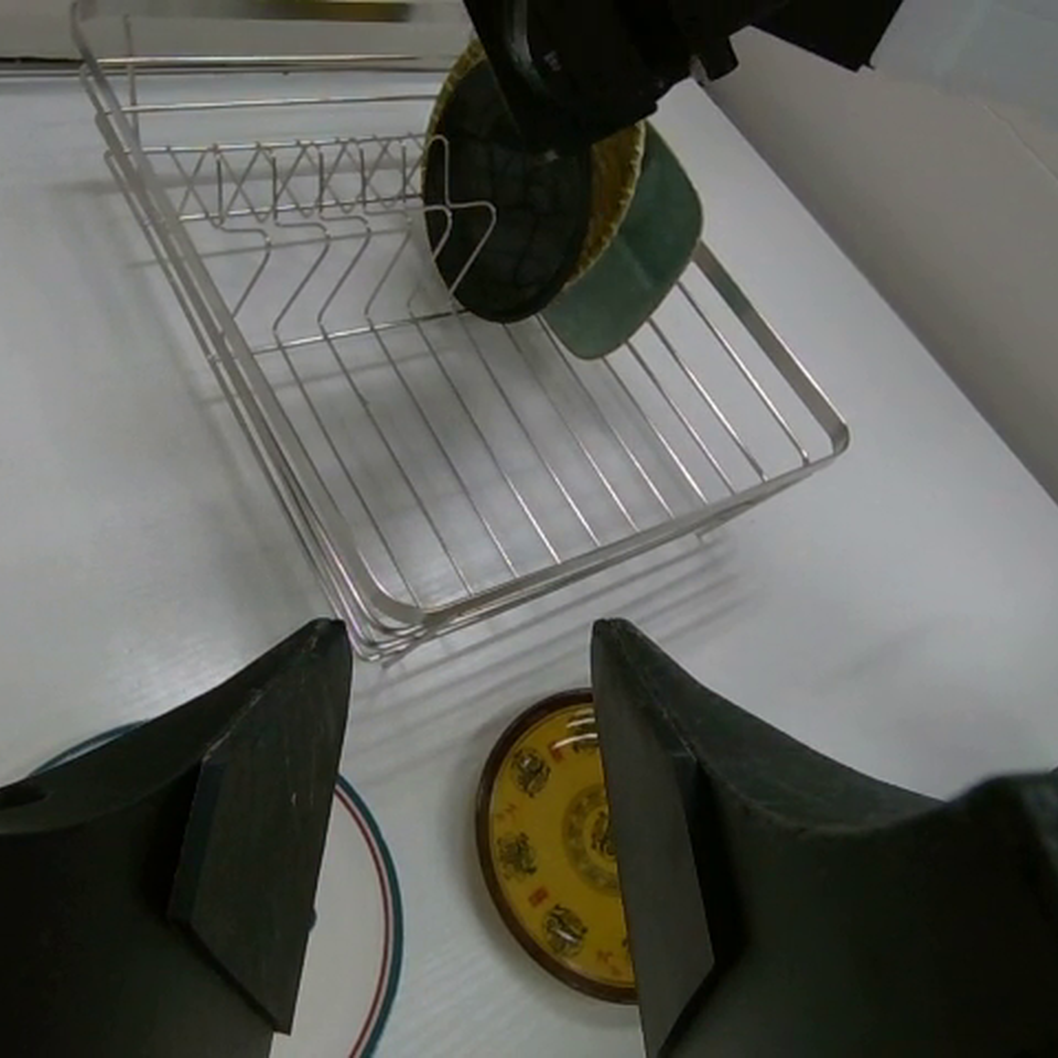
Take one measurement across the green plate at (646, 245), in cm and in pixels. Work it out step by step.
True size ~ 12.8 cm
Edge pixels: (580, 357), (680, 161)
Size in the image = sqrt((680 - 580)**2 + (357 - 161)**2) = 220 px
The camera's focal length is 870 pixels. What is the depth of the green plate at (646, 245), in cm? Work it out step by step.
Distance = focal length * true size / size in the image = 870 * 12.8 / 220 = 50.6 cm
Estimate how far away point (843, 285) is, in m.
0.778
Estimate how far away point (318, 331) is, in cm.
53.9
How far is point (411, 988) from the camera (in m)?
0.369
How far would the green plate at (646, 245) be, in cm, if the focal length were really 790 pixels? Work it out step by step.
Distance = focal length * true size / size in the image = 790 * 12.8 / 220 = 46.0 cm
